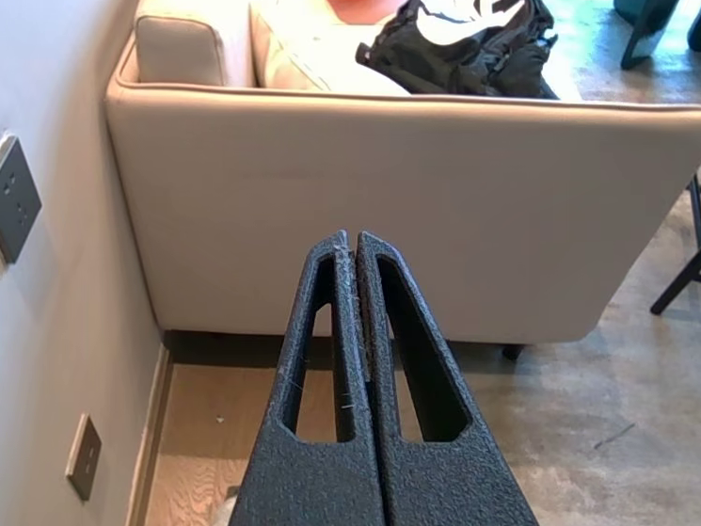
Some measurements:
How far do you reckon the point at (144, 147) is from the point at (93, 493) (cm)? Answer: 47.6 cm
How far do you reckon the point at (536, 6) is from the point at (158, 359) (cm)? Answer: 107.9 cm
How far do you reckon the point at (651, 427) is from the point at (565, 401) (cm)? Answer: 17.0 cm
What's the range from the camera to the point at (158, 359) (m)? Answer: 1.192 m
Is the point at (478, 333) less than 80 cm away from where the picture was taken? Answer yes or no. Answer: no
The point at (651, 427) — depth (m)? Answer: 1.280 m
